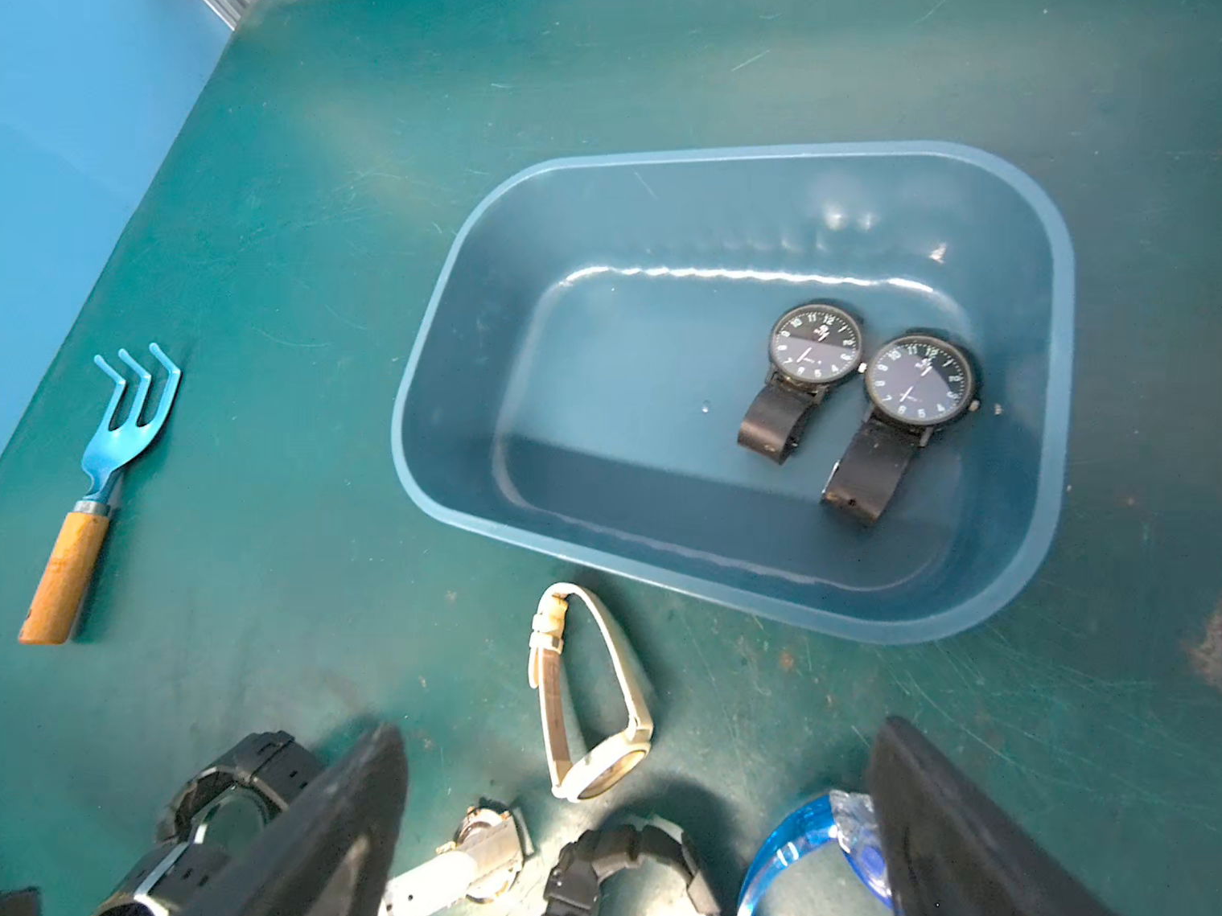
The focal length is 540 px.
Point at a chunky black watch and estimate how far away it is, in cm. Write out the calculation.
Pixel: (814, 338)
Endpoints: (762, 453), (835, 307)
Size in pixels = sqrt((835 - 762)**2 + (453 - 307)**2) = 163 px
Real size ~ 7.4 cm
Distance = focal length * real size / size in pixels = 540 * 7.4 / 163 = 24.5 cm
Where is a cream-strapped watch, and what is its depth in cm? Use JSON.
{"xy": [578, 781], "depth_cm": 20.2}
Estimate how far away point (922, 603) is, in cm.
19.5
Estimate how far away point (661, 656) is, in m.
0.238
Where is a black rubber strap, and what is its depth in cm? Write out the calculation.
Pixel: (868, 472)
Endpoints: (846, 513), (893, 427)
Size in pixels = sqrt((893 - 846)**2 + (513 - 427)**2) = 98 px
Real size ~ 3.9 cm
Distance = focal length * real size / size in pixels = 540 * 3.9 / 98 = 21.5 cm
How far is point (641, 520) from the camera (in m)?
0.256
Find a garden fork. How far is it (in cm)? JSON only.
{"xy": [122, 442], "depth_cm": 40.1}
